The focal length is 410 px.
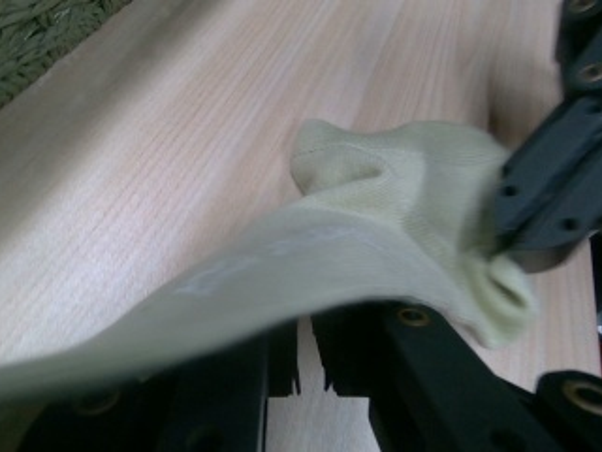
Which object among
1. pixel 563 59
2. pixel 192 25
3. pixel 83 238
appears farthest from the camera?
pixel 192 25

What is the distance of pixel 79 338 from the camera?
0.288 feet

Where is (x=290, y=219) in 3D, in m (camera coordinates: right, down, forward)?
(-0.003, -0.002, 0.101)

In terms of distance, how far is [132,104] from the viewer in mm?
122

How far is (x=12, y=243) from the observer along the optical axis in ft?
0.298

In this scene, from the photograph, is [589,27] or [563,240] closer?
[563,240]

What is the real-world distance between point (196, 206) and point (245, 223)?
1.5 cm

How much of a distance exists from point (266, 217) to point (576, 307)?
11.9 cm

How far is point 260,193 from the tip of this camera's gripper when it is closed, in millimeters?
24

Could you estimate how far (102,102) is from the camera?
118 millimetres

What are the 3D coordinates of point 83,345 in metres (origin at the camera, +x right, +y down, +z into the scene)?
(-0.044, 0.024, 0.078)

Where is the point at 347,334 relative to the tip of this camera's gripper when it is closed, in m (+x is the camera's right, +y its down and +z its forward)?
(0.010, 0.013, -0.036)

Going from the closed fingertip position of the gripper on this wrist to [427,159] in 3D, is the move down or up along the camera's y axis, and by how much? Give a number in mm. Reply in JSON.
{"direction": "up", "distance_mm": 27}

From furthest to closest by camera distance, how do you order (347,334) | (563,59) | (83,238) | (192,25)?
1. (192,25)
2. (563,59)
3. (83,238)
4. (347,334)

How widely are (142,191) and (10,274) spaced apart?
0.038 meters

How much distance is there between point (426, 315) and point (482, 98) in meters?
0.160

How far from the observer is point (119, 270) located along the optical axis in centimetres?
9.8

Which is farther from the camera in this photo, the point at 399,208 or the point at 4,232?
the point at 399,208

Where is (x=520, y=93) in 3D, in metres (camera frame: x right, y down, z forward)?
(0.108, -0.066, 0.212)

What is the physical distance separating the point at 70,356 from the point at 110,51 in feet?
0.334

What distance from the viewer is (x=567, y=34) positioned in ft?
0.392

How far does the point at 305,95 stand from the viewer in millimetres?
153

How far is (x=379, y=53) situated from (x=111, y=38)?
0.365 ft

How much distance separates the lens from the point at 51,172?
10.2cm

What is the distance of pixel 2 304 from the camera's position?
0.085m

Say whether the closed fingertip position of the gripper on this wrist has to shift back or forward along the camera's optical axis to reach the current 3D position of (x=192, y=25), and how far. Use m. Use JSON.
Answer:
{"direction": "forward", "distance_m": 0.034}

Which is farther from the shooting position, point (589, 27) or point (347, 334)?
point (589, 27)
